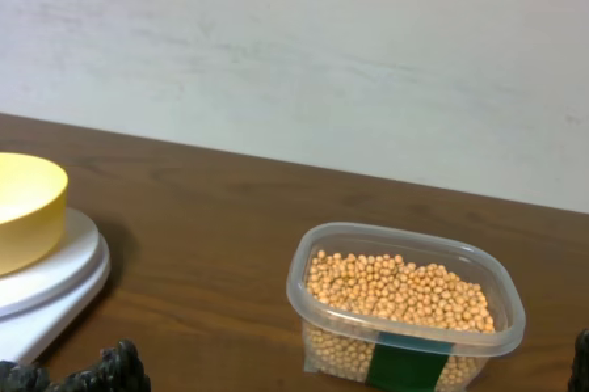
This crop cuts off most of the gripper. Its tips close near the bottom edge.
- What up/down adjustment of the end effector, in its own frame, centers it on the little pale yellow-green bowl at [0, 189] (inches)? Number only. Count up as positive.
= -1.3
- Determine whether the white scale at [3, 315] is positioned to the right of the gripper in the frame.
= No
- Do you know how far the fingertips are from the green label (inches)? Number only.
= 7.7
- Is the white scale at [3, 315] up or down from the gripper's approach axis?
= down
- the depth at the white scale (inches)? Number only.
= 10.7
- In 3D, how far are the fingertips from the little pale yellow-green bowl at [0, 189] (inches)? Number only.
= 14.2
